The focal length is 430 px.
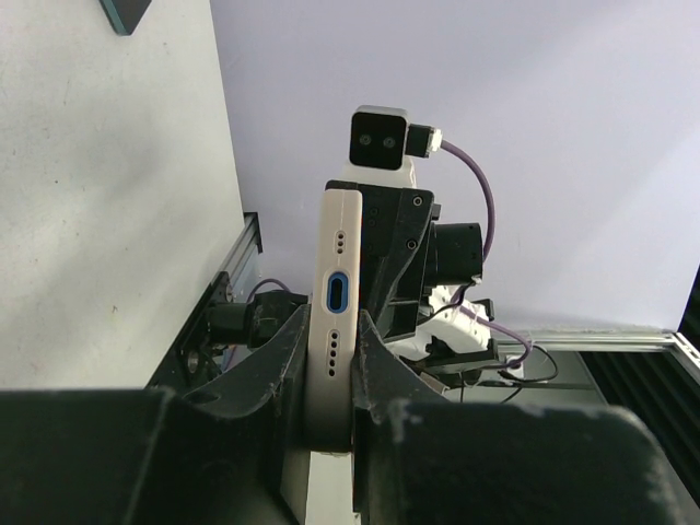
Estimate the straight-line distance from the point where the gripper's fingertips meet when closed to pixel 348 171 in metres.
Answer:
0.199

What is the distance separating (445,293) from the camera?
50.0 cm

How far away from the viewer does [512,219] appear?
33.56 inches

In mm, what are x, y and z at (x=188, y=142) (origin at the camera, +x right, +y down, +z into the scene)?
(-212, -166, 570)

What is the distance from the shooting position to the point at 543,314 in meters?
0.960

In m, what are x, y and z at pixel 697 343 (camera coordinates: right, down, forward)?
(1.922, 0.421, 2.336)

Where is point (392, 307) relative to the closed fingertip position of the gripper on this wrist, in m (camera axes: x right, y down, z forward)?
(0.036, 0.011, 0.154)

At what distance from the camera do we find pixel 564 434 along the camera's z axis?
32 mm

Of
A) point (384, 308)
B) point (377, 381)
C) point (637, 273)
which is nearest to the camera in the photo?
point (377, 381)

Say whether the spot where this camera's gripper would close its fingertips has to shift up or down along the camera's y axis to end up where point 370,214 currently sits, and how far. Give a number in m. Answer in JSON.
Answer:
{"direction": "up", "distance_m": 0.054}

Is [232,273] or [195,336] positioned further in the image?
[232,273]

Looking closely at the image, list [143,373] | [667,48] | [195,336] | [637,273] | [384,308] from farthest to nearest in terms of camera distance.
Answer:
1. [637,273]
2. [667,48]
3. [195,336]
4. [143,373]
5. [384,308]

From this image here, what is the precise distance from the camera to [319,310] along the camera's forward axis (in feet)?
0.365

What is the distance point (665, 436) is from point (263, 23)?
10.537 feet

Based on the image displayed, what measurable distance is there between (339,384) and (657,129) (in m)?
0.892

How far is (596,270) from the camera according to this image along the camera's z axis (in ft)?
2.939

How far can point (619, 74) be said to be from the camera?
0.709 metres

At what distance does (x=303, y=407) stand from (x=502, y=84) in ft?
2.493

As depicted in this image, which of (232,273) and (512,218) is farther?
(512,218)

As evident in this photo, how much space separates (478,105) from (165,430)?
804 mm

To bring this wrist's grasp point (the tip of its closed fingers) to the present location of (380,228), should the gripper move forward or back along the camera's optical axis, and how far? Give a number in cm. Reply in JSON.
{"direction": "forward", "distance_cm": 15.3}

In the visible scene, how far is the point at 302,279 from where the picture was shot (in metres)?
0.946

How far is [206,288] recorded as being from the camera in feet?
2.084

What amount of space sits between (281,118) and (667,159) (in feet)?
2.315

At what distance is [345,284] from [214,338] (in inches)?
21.30

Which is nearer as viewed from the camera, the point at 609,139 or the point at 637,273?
the point at 609,139

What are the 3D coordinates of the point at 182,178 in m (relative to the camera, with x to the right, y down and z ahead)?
(-0.213, -0.114, 0.552)
